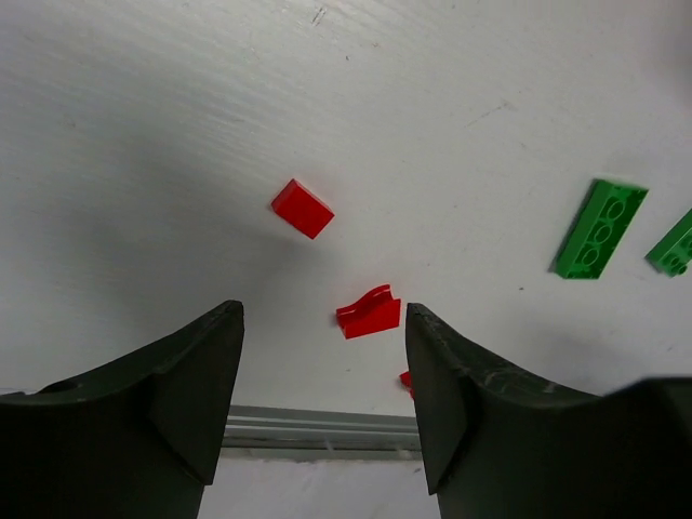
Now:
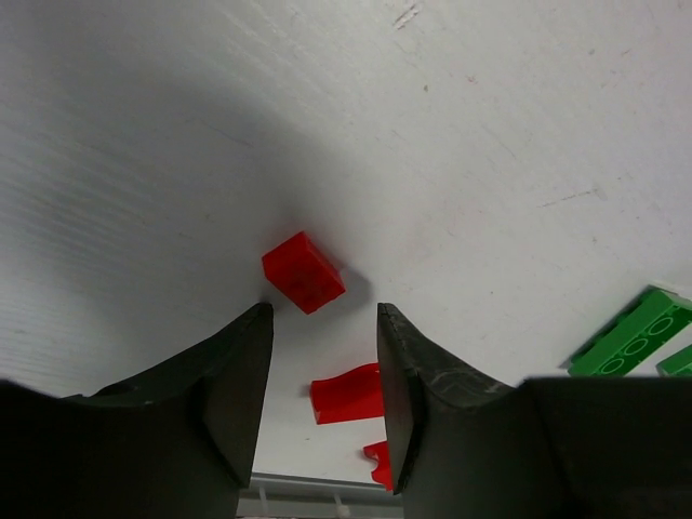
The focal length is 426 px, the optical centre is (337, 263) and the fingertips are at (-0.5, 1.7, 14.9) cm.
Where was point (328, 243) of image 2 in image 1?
[313, 183]
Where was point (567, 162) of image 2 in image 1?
[471, 88]
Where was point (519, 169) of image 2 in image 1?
[436, 100]
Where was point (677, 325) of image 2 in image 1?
[631, 207]
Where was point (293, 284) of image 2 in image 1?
[296, 218]
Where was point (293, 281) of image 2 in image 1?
[295, 216]
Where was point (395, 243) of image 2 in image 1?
[362, 176]
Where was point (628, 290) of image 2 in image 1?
[576, 186]
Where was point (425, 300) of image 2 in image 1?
[403, 220]
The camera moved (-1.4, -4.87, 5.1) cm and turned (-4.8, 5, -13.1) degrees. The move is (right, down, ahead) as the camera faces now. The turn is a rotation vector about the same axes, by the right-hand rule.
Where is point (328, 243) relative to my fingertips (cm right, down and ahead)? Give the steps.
Match in image 1: (313, 183)
Lens distortion: small
With the camera's turn undone = (313, 183) rotated by (4.8, -5, 13.1) degrees = (298, 137)
Shift in y = 137 - 243 = -106 px
Pixels from centre = 137 - 263 = -126 px
Depth = (focal length * move down - pixels from centre * move ahead) / shift = (426 * (-4.87) - (-126) * 5.1) / (-106) = (-2074.62 - (-642.6)) / (-106) = -1432.02 / (-106) = 13.5 cm
Right of the camera = (x - centre x) * depth / focal length = (328 - 337) * 13.5 / 426 = -0.3 cm
Down from the camera = (y - centre y) * depth / focal length = (243 - 263) * 13.5 / 426 = -0.6 cm
From the fingertips = (right, down, depth) - fingertips = (-0.3, -0.6, 13.5) - (-0.5, 1.7, 14.9) = (0.2, -2.3, -1.4) cm
Would closing now pinch that exact spot? no
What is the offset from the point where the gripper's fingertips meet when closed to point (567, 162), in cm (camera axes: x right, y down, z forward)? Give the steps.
Match in image 1: (471, 88)
Lens distortion: small
With the camera's turn undone = (471, 88) rotated by (4.8, -5, 13.1) degrees = (475, 82)
Shift in x = 475 - 567 = -92 px
Pixels from centre = 475 - 337 = 138 px
Depth = (focal length * move right - pixels from centre * move ahead) / shift = (426 * (-1.4) - 138 * 5.1) / (-92) = (-596.4 - 703.8) / (-92) = -1300.2 / (-92) = 14.1 cm
Right of the camera = (x - centre x) * depth / focal length = (567 - 337) * 14.1 / 426 = 7.6 cm
Down from the camera = (y - centre y) * depth / focal length = (162 - 263) * 14.1 / 426 = -3.3 cm
From the fingertips = (right, down, depth) - fingertips = (7.6, -3.3, 14.1) - (-0.5, 1.7, 14.9) = (8.1, -5.0, -0.8) cm
Would closing now pinch that exact spot? no
